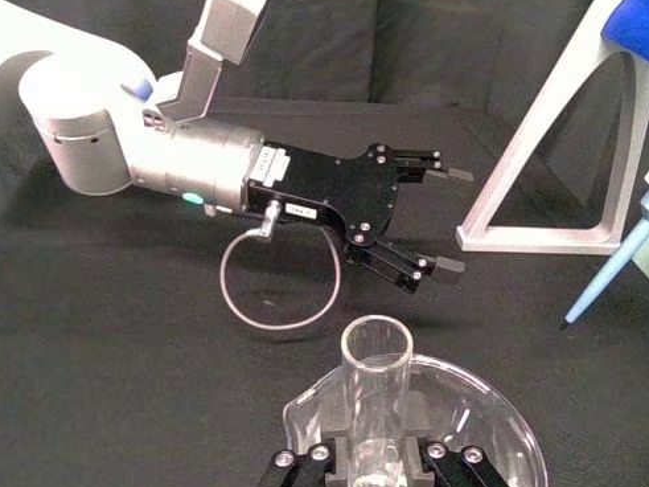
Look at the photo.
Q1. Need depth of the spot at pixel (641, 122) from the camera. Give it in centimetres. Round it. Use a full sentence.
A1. From the lens, the spot at pixel (641, 122) is about 43 centimetres away.

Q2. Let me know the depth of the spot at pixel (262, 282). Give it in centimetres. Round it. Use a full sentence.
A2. Seen from the camera, the spot at pixel (262, 282) lies at a depth of 43 centimetres.

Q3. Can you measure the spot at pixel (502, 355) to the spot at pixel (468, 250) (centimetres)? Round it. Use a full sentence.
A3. Taking depth into account, the spot at pixel (502, 355) and the spot at pixel (468, 250) are 13 centimetres apart.

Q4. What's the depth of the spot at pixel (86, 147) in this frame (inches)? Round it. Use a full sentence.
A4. The camera is separated from the spot at pixel (86, 147) by 13 inches.

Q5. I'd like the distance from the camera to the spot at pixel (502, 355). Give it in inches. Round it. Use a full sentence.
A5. Along the camera's viewing axis, the spot at pixel (502, 355) is 16 inches out.

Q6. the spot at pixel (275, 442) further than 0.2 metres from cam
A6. yes

